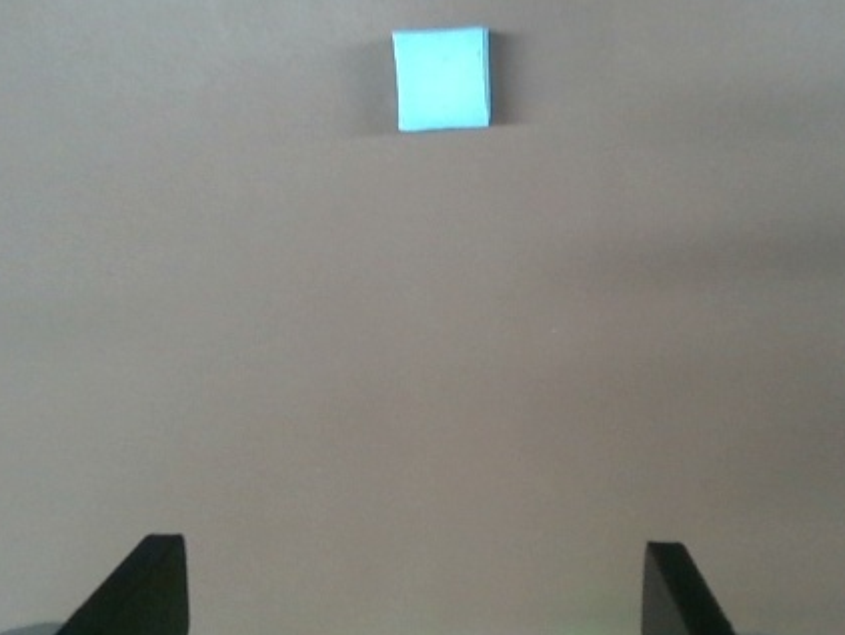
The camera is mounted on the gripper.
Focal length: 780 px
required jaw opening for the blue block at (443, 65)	0.057 m
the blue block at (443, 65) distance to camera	0.488 m
